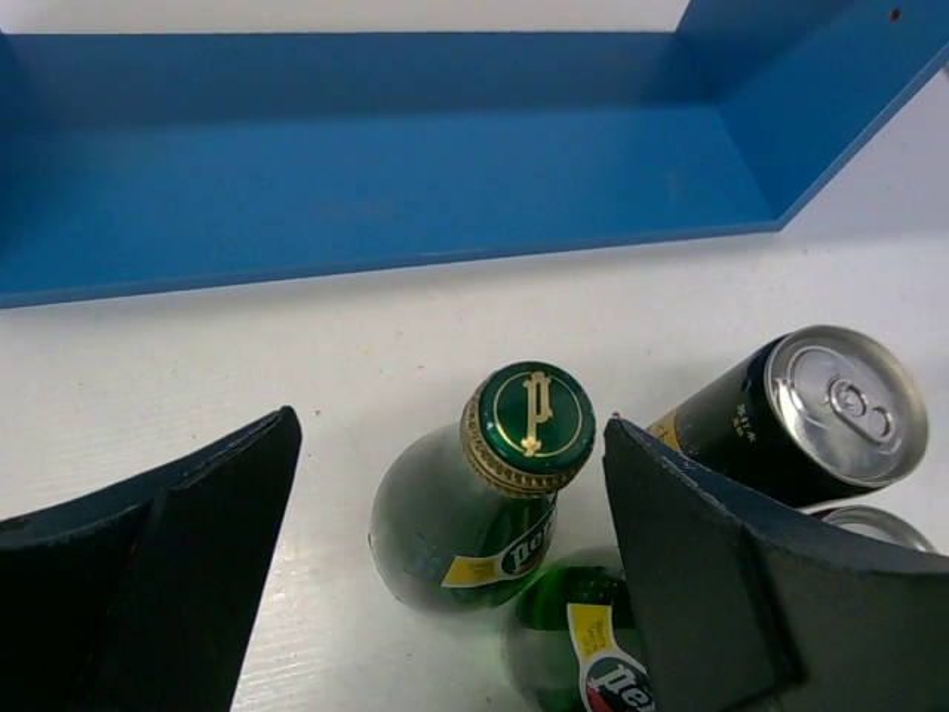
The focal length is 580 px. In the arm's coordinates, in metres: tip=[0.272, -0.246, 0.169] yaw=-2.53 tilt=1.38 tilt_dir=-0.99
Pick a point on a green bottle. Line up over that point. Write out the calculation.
Green bottle: pixel (466, 500)
Spot straight below the gripper: (449, 428)
Offset right in the image ~ 0.006 m
Offset up in the image ~ -0.015 m
Image right, in the arm's axes = (cos(yaw), sin(yaw)) = (cos(-2.53), sin(-2.53)) = (-0.819, -0.574)
Image up, in the arm's axes = (-sin(yaw), cos(yaw)) = (0.574, -0.819)
Move = offset right * image right + offset up * image up = 0.006 * (-0.819, -0.574) + (-0.015) * (0.574, -0.819) = (-0.014, 0.009) m
Goal = tip + move = (0.272, -0.246) + (-0.014, 0.009) = (0.258, -0.237) m
Length of the move = sqrt((-0.014)**2 + 0.009**2) = 0.017 m
Lined up before moving (within 0.02 m)? 0.017 < 0.02, so yes
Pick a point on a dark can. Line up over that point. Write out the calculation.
Dark can: pixel (816, 422)
Spot straight below the gripper: (449, 428)
Offset right in the image ~ 0.114 m
Offset up in the image ~ 0.014 m
Image right, in the arm's axes = (cos(yaw), sin(yaw)) = (cos(-2.53), sin(-2.53)) = (-0.819, -0.574)
Image up, in the arm's axes = (-sin(yaw), cos(yaw)) = (0.574, -0.819)
Move = offset right * image right + offset up * image up = 0.114 * (-0.819, -0.574) + 0.014 * (0.574, -0.819) = (-0.085, -0.077) m
Goal = tip + move = (0.272, -0.246) + (-0.085, -0.077) = (0.187, -0.323) m
Length of the move = sqrt((-0.085)**2 + (-0.077)**2) = 0.115 m
Lined up before moving (within 0.02 m)? 0.115 >= 0.02, so no
